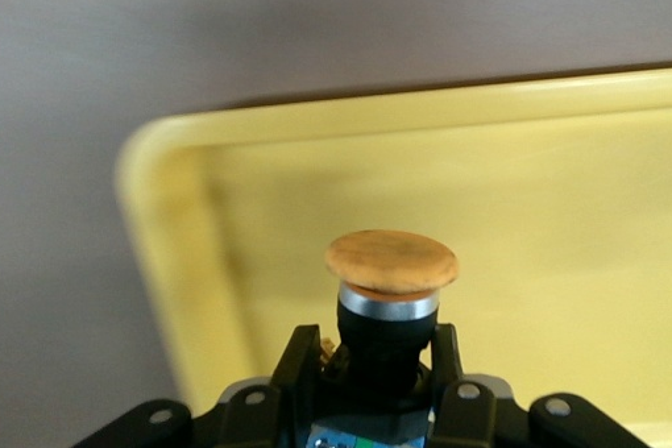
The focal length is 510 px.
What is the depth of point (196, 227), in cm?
26.7
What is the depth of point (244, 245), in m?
0.27
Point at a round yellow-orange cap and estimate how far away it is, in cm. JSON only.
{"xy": [392, 262], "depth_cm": 15.0}
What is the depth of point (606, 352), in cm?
28.3
